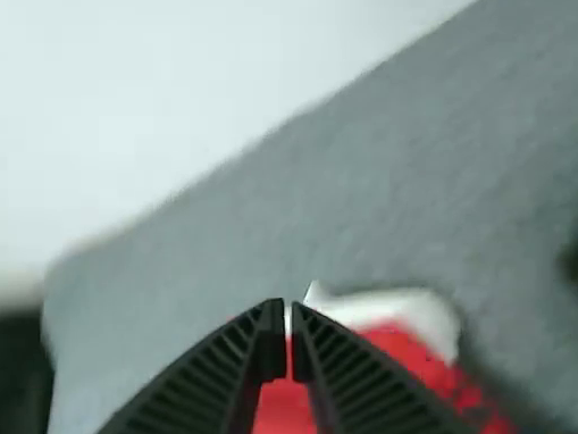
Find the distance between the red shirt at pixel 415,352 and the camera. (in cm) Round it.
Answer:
Around 30 cm.
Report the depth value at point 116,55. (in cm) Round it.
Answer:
Around 44 cm.
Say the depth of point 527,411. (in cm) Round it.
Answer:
Around 32 cm.
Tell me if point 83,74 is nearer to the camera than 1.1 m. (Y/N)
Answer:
Y.
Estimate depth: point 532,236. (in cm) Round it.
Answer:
Around 36 cm.
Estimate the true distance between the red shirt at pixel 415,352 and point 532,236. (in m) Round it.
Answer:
Around 0.13 m.
